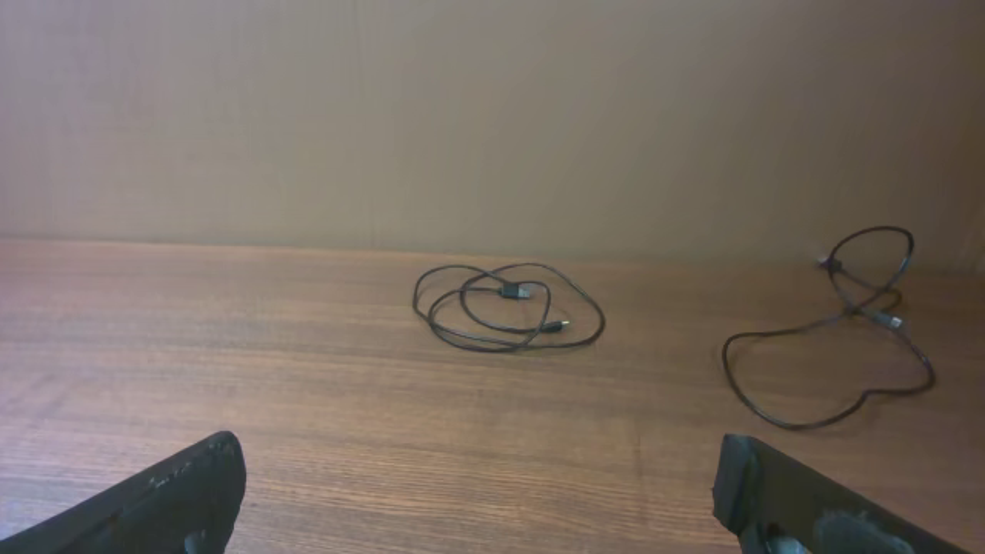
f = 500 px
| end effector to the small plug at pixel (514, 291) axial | 41.6cm. |
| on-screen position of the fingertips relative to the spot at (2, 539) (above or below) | Above. |
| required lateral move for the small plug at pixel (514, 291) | Right. |
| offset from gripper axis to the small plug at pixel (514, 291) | Right by 2.6cm / down by 17.0cm. |
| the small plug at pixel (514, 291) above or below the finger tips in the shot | Above. |
